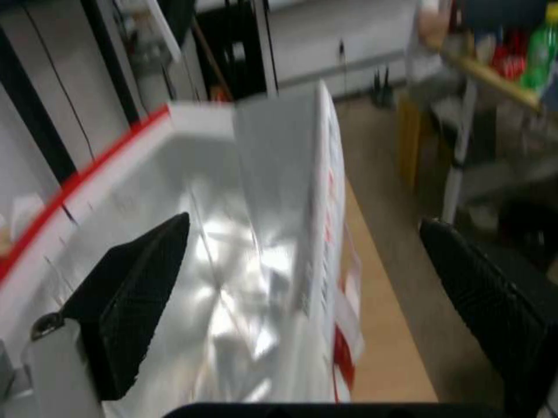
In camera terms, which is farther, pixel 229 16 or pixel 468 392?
pixel 229 16

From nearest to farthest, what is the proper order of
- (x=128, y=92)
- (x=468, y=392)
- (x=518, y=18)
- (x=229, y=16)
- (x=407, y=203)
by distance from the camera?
(x=518, y=18), (x=468, y=392), (x=128, y=92), (x=407, y=203), (x=229, y=16)

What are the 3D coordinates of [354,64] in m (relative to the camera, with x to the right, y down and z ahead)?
(0.710, -1.022, 2.629)

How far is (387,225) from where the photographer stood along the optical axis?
161.9 cm

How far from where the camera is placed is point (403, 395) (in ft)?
1.229

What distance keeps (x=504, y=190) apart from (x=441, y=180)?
512mm

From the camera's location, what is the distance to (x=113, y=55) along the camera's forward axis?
1.122m

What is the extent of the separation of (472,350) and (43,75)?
1639mm

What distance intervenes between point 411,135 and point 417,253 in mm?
566

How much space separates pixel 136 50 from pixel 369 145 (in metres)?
1.647

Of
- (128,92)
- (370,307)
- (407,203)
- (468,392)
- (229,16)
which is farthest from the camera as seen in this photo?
(229,16)

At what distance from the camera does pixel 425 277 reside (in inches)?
53.42

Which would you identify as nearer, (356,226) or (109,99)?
(356,226)

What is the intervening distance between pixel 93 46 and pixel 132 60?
1.651ft

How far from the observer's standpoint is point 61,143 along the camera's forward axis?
792 mm

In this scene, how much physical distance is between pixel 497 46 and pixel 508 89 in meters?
0.177

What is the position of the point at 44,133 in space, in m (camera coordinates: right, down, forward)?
(-0.628, -0.153, 0.750)

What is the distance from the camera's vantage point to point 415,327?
1200 millimetres

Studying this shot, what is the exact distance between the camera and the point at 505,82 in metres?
0.842

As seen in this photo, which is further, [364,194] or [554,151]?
[364,194]

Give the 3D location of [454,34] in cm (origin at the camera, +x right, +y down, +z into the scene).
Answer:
(64.1, -48.1, 101.9)

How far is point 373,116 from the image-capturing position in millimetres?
2482

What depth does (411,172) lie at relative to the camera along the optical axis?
1.745 meters
